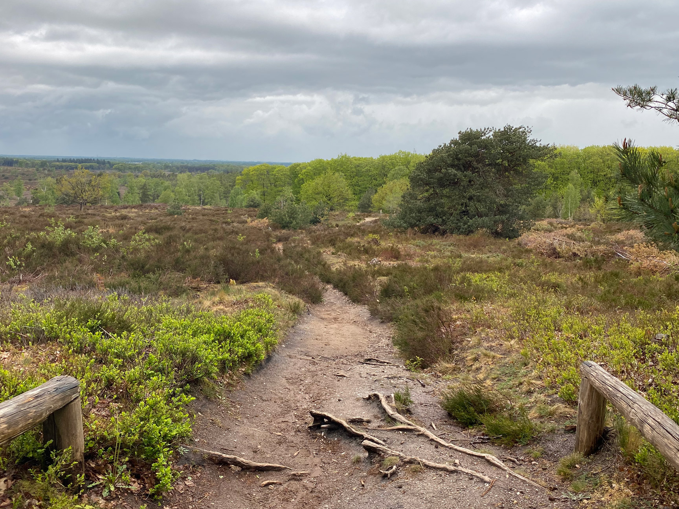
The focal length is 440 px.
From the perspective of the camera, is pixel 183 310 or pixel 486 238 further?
pixel 486 238

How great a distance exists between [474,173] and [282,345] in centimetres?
2109

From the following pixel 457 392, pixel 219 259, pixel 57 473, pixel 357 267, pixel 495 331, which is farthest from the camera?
pixel 357 267

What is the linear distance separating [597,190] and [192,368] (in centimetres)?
7072

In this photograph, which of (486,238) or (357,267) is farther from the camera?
(486,238)

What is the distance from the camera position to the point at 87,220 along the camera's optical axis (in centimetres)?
2553

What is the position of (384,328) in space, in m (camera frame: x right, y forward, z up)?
(1.10, 10.77, -1.81)

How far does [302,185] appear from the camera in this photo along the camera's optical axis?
73292 millimetres

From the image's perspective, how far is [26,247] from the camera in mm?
12790

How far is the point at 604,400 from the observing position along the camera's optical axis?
393cm

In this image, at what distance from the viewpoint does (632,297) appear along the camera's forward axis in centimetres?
874

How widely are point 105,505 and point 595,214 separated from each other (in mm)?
48352

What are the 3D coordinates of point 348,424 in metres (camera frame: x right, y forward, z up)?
(0.11, 5.30, -2.04)

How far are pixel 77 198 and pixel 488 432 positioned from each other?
58.9 meters

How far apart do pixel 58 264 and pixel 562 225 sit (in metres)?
31.0

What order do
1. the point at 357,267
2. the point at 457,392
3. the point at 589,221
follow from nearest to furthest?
the point at 457,392 < the point at 357,267 < the point at 589,221

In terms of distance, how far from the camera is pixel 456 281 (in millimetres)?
12067

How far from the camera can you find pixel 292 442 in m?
5.13

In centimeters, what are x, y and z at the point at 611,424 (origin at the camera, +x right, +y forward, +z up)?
(261, 429, -164)

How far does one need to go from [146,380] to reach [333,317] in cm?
754

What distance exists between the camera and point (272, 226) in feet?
106

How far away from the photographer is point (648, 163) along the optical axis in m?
4.05
